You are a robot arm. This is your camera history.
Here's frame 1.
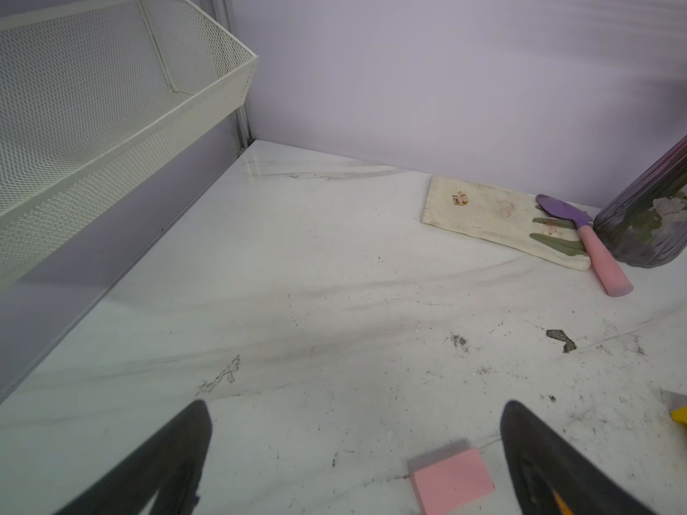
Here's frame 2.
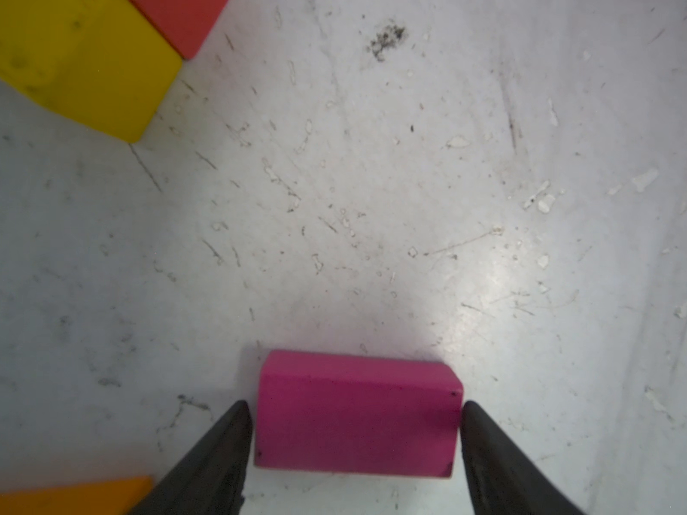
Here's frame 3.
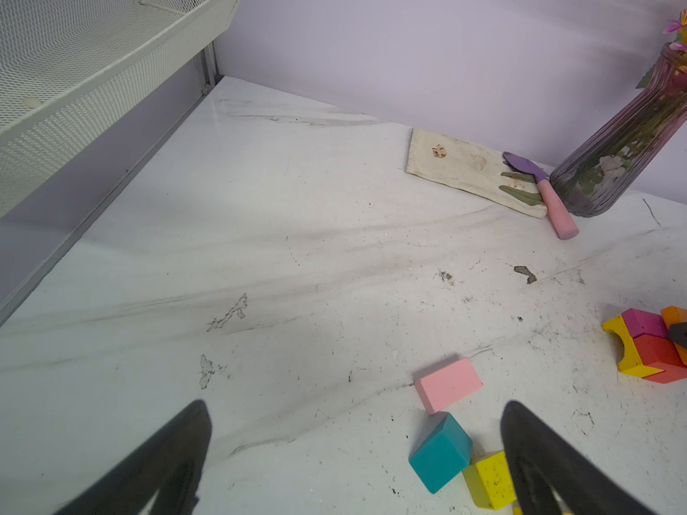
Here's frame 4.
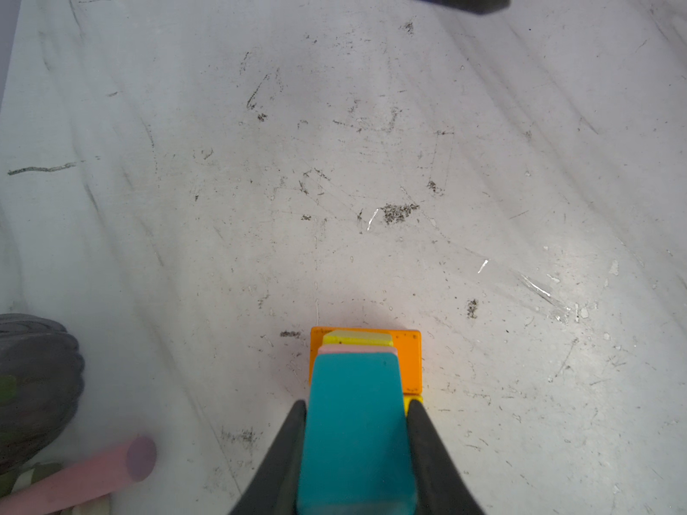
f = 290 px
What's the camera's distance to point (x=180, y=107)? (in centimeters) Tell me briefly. Roughly 27.0 centimeters.
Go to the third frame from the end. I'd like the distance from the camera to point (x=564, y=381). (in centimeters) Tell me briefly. It's roughly 10.1 centimeters from the lens.
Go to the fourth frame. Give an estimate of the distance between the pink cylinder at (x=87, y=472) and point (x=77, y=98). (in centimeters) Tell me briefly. Looks like 30.3 centimeters.
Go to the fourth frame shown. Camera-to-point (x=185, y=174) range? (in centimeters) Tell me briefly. 25.7 centimeters or so.
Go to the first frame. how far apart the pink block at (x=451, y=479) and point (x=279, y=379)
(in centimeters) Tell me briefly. 17.2 centimeters
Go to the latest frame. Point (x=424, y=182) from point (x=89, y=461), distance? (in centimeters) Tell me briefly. Roughly 29.8 centimeters in a straight line.
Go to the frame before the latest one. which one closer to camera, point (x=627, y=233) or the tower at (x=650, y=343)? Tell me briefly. Pretty sure it's the tower at (x=650, y=343).
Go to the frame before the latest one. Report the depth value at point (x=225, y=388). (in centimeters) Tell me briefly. The camera is 26.2 centimeters from point (x=225, y=388).
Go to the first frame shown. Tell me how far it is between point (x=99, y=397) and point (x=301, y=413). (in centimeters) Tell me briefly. That's roughly 18.9 centimeters.
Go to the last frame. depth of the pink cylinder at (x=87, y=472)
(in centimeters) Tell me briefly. Depth: 20.2 centimeters.
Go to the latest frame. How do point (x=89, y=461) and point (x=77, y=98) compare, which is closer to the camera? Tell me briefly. Going with point (x=89, y=461).
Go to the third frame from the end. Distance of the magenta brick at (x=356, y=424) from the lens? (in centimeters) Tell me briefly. Roughly 8.7 centimeters.
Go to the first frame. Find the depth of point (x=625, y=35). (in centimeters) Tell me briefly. Roughly 35.2 centimeters from the viewpoint.
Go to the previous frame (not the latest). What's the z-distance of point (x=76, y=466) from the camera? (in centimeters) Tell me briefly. Around 22.2 centimeters.
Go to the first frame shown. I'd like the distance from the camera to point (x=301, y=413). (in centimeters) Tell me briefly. Looks like 27.5 centimeters.
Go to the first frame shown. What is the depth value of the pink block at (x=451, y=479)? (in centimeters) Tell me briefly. Around 23.0 centimeters.
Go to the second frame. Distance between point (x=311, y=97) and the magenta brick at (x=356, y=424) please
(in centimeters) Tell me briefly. About 9.4 centimeters, straight-line.
